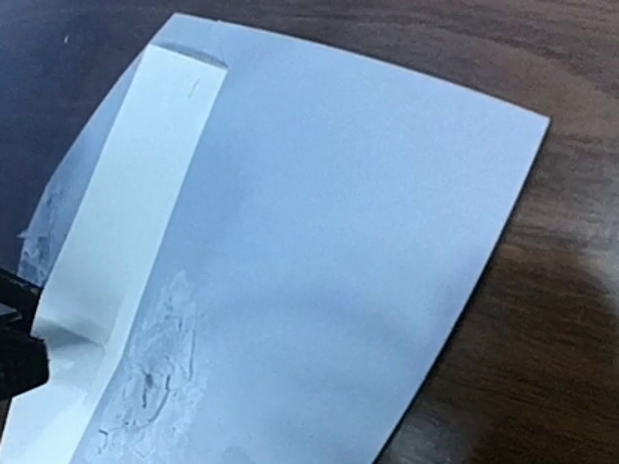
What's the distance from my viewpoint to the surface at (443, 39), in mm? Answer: 118 mm
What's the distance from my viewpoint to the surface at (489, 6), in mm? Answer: 112 mm
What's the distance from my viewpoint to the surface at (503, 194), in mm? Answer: 105 mm
